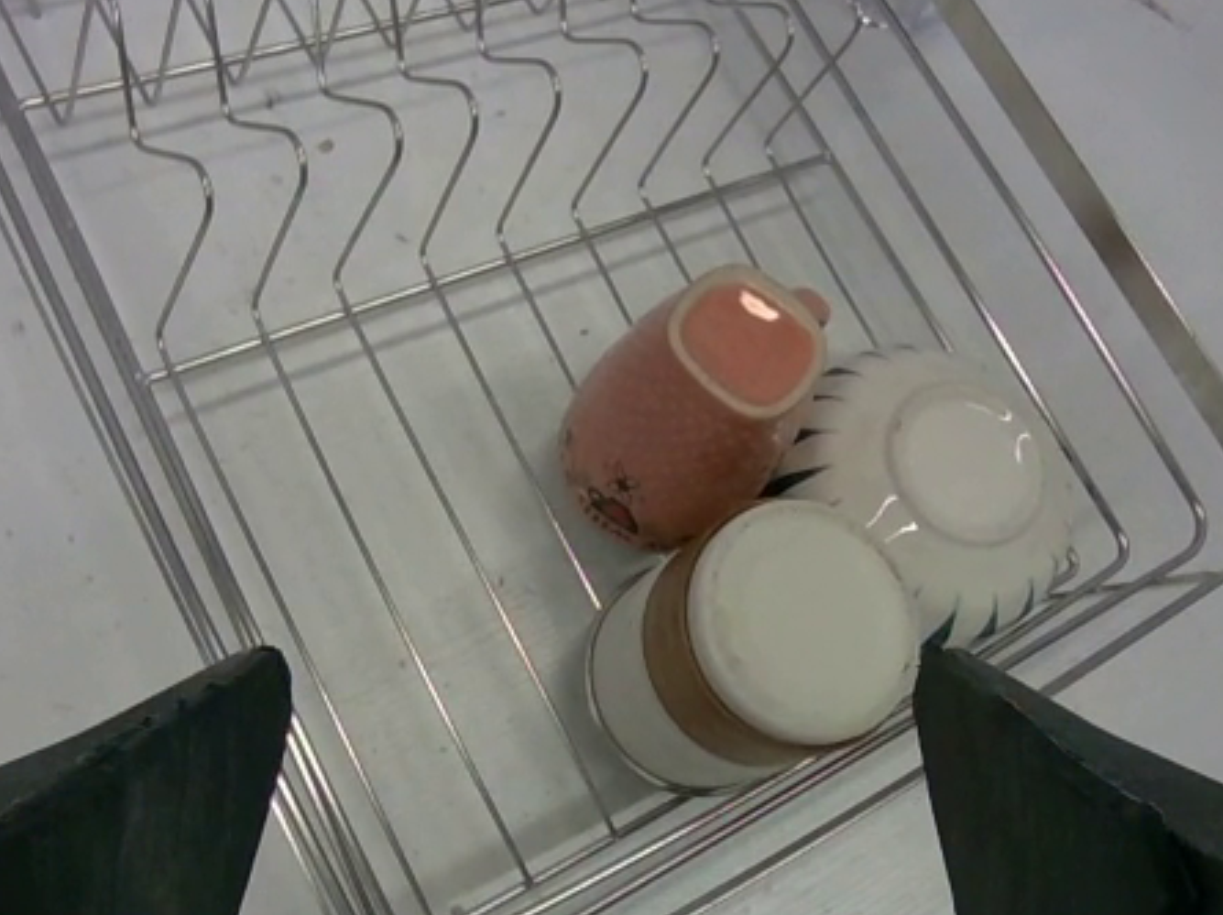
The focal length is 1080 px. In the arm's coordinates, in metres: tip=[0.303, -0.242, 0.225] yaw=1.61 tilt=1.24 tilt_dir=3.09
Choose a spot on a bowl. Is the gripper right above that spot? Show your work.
Bowl: pixel (930, 454)
Going straight down, the gripper lands at: (452, 869)
Error right in the image ≈ 0.133 m
Error up in the image ≈ 0.119 m
Image right, in the arm's axes = (cos(yaw), sin(yaw)) = (cos(1.61), sin(1.61)) = (-0.039, 0.999)
Image up, in the arm's axes = (-sin(yaw), cos(yaw)) = (-0.999, -0.039)
Move = error right · image right + error up · image up = 0.133 · (-0.039, 0.999) + 0.119 · (-0.999, -0.039) = (-0.124, 0.128) m
New position = tip + move = (0.303, -0.242) + (-0.124, 0.128) = (0.179, -0.114) m
Length of the move = √((-0.124)² + 0.128²) = 0.178 m
Lined up (within 0.02 m)? 0.178 ≥ 0.02, so no
